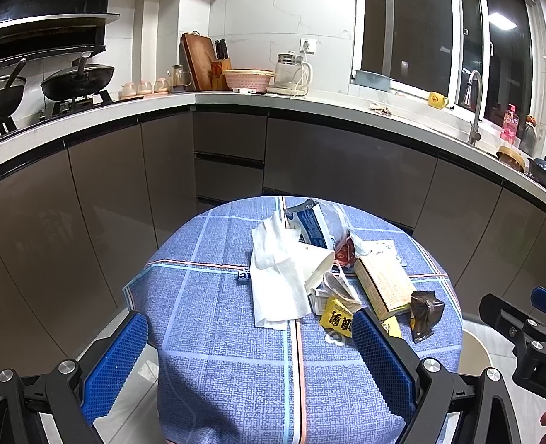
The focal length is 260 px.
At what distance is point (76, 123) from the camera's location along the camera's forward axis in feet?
1.692

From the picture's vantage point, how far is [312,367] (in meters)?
0.264

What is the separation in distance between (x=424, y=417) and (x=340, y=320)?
0.274 metres

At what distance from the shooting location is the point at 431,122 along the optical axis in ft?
3.903

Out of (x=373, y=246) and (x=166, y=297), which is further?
(x=373, y=246)

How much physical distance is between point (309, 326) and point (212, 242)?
23.8 cm

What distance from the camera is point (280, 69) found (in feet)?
4.039

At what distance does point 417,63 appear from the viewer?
1.159m

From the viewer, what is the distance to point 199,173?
1201 millimetres

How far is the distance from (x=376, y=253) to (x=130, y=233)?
33.75 inches

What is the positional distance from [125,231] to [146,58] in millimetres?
1089

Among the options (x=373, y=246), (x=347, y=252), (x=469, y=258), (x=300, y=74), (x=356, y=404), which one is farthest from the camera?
(x=300, y=74)

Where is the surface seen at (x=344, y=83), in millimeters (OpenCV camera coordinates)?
(424, -808, 1293)

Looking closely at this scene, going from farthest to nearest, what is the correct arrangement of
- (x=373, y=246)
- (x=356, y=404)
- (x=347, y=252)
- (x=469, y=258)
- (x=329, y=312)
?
(x=469, y=258), (x=373, y=246), (x=347, y=252), (x=329, y=312), (x=356, y=404)

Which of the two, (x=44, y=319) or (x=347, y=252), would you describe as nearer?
(x=347, y=252)

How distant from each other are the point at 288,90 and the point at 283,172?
1.744 ft

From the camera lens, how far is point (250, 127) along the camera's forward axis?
3.314ft

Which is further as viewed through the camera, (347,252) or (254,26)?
(254,26)

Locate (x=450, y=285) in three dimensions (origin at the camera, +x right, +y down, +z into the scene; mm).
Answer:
(360, 116, 409)

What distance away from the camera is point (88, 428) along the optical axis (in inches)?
1.34

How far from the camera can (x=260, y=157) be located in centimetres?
106.1

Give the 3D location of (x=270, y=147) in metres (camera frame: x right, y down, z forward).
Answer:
(-0.008, -0.306, 1.022)

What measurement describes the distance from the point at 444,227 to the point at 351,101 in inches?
33.42
